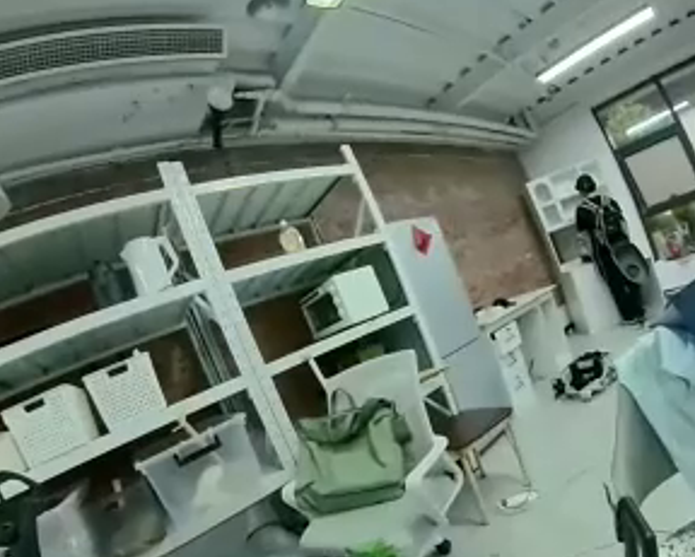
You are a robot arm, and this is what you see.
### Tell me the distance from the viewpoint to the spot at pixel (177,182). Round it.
152 centimetres.

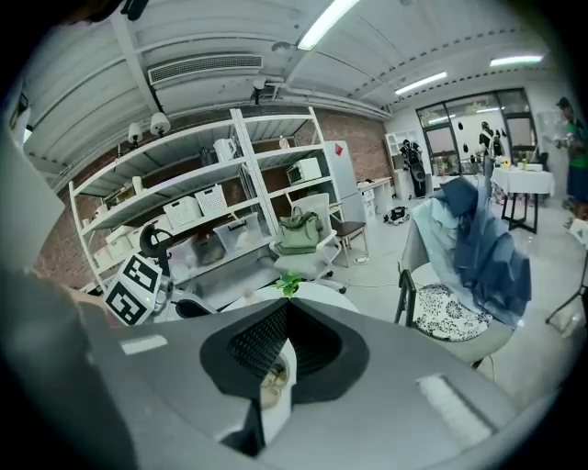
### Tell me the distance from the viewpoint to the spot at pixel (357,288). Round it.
114 centimetres.

